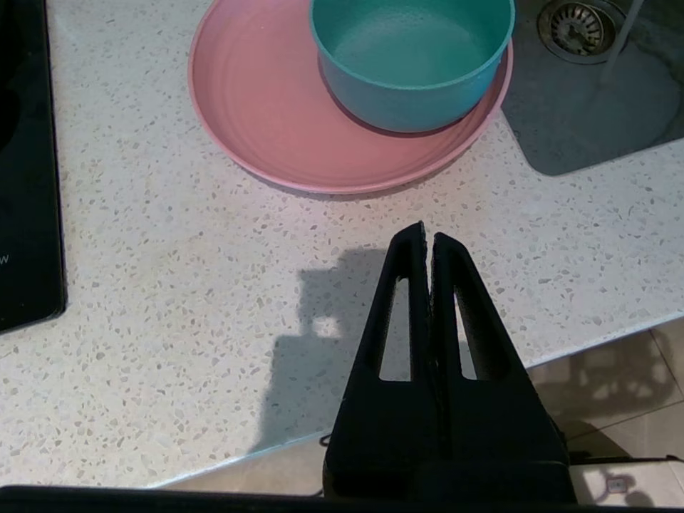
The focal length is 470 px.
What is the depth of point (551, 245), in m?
0.268
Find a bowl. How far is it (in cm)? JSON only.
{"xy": [410, 52], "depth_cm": 30.2}
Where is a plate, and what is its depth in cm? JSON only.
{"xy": [274, 118], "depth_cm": 29.7}
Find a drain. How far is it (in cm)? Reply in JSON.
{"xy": [578, 26], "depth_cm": 32.0}
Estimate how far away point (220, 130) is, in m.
0.281
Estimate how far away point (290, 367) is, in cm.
26.0
